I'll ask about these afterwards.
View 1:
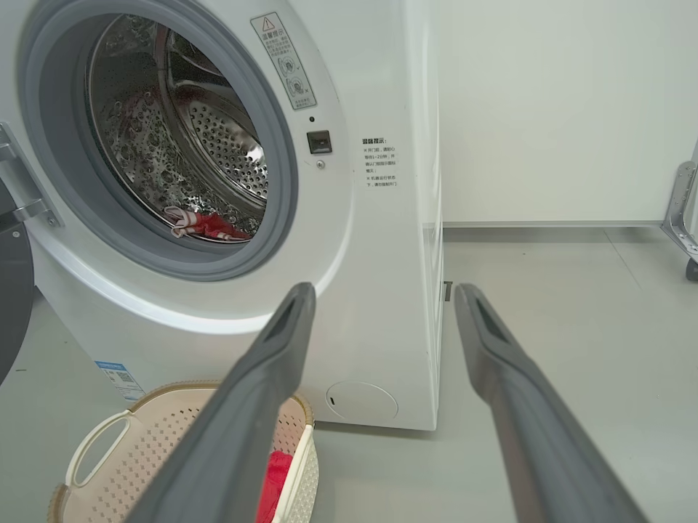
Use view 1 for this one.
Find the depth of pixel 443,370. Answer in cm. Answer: 62.9 centimetres
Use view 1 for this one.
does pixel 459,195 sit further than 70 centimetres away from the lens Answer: Yes
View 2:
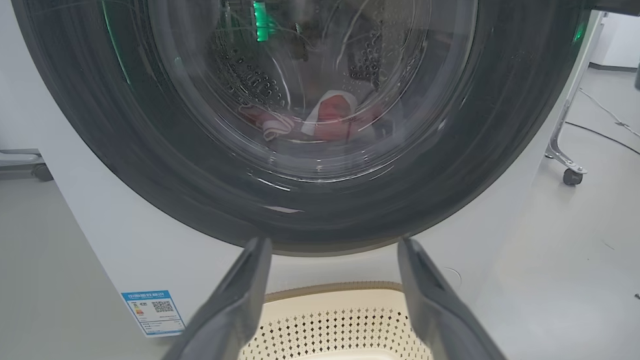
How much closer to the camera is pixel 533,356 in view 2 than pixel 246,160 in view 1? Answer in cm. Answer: 27.9 centimetres
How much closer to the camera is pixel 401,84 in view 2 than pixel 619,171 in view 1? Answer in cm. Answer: 40.9 centimetres
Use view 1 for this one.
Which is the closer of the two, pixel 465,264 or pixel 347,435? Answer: Pixel 347,435
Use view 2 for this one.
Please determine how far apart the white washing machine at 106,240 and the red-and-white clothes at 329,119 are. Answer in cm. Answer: 29.8 centimetres
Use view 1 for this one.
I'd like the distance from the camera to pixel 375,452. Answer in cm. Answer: 52.1 centimetres
